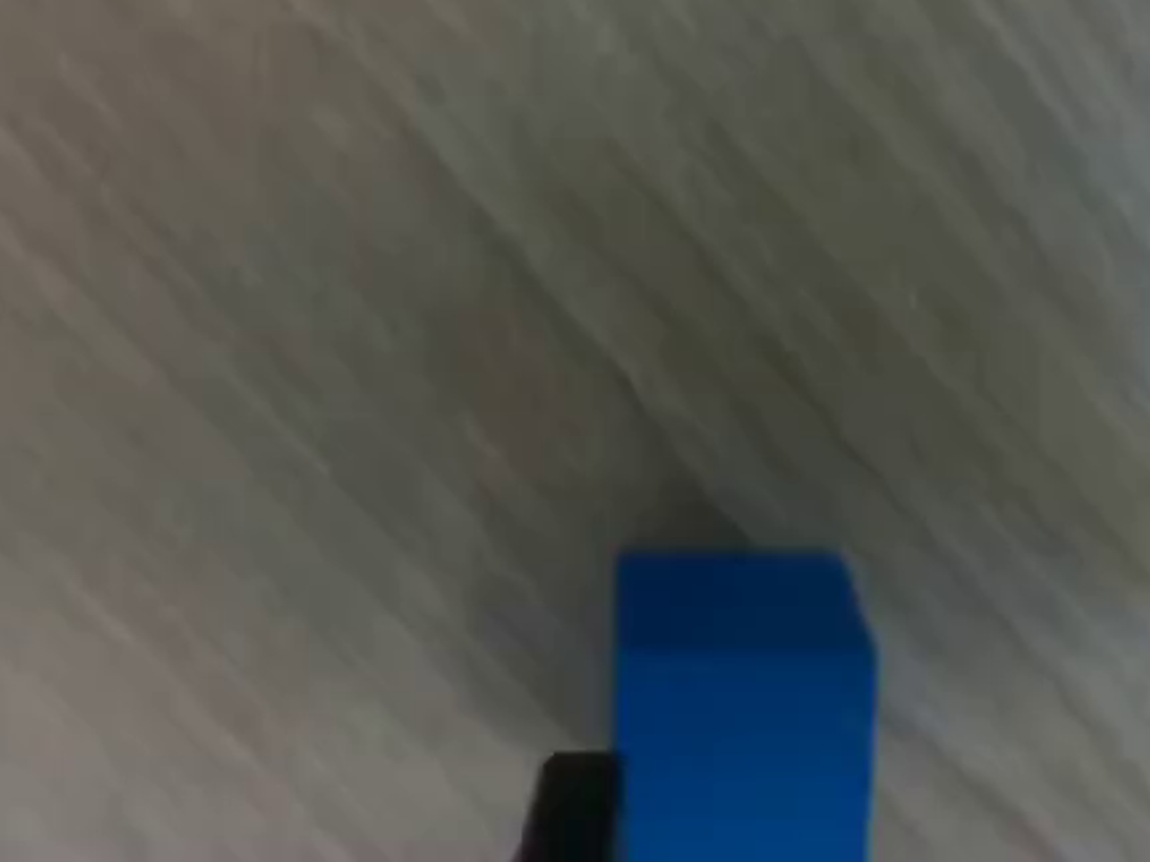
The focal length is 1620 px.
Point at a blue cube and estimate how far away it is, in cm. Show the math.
Pixel: (746, 674)
Opposite edges: (616, 707), (874, 707)
Size in the image = 874 − 616 = 258 px
Real size ≈ 2.5 cm
Distance from the camera = focal length × real size ÷ size in the image = 1620 × 2.5 ÷ 258 = 15.7 cm
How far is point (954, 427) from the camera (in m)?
0.181
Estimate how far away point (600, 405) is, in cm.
17.7
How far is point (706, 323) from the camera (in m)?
0.176
